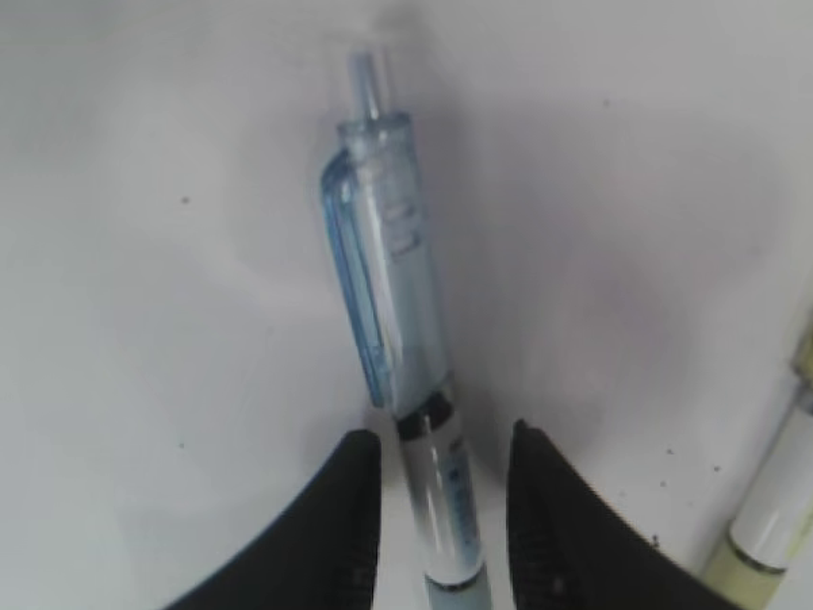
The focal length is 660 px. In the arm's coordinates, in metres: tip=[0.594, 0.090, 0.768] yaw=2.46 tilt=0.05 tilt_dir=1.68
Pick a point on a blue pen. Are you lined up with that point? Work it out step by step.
Blue pen: at (407, 407)
Spot straight below the gripper: (446, 476)
Gap right in the image ~ -0.007 m
Gap up in the image ~ 0.016 m
Image right, in the arm's axes = (cos(yaw), sin(yaw)) = (cos(2.46), sin(2.46)) = (-0.777, 0.630)
Image up, in the arm's axes = (-sin(yaw), cos(yaw)) = (-0.630, -0.777)
Move = gap right * image right + gap up * image up = -0.007 * (-0.777, 0.630) + 0.016 * (-0.630, -0.777) = (-0.005, -0.017) m
Goal = tip + move = (0.594, 0.090) + (-0.005, -0.017) = (0.589, 0.073) m
Distance to move = sqrt((-0.005)**2 + (-0.017)**2) = 0.018 m
Lined up (within 0.02 m)? 0.018 < 0.02, so yes
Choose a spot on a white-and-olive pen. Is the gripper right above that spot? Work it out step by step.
White-and-olive pen: at (812, 448)
Spot straight below the gripper: (446, 476)
Gap right in the image ~ 0.063 m
Gap up in the image ~ 0.008 m
Image right, in the arm's axes = (cos(yaw), sin(yaw)) = (cos(2.46), sin(2.46)) = (-0.777, 0.630)
Image up, in the arm's axes = (-sin(yaw), cos(yaw)) = (-0.630, -0.777)
Move = gap right * image right + gap up * image up = 0.063 * (-0.777, 0.630) + 0.008 * (-0.630, -0.777) = (-0.054, 0.033) m
Goal = tip + move = (0.594, 0.090) + (-0.054, 0.033) = (0.540, 0.123) m
Distance to move = sqrt((-0.054)**2 + 0.033**2) = 0.063 m
Lined up (within 0.02 m)? 0.063 >= 0.02, so no
